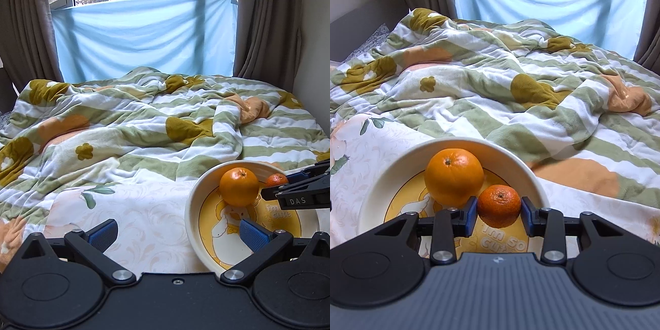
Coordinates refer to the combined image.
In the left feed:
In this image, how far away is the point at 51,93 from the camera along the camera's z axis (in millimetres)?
751

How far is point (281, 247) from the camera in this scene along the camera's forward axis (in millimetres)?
71

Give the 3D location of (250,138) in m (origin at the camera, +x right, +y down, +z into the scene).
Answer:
(0.324, -0.106, 0.671)

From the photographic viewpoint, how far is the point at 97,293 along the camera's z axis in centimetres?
4.7

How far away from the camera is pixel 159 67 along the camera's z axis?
1252mm

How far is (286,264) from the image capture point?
0.181 ft

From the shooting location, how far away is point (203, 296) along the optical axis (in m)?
0.05

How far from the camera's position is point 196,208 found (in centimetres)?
24.8

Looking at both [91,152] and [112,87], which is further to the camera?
[112,87]

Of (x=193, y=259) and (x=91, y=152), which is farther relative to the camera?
(x=91, y=152)

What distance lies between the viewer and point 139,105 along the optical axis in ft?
2.51

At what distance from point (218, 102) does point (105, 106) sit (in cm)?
48.6

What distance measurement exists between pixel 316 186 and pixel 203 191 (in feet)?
0.52

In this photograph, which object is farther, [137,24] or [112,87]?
[137,24]

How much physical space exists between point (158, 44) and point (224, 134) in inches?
38.37

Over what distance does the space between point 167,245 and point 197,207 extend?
0.220 ft

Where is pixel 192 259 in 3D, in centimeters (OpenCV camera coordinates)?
(3.4, 11.9, 21.6)
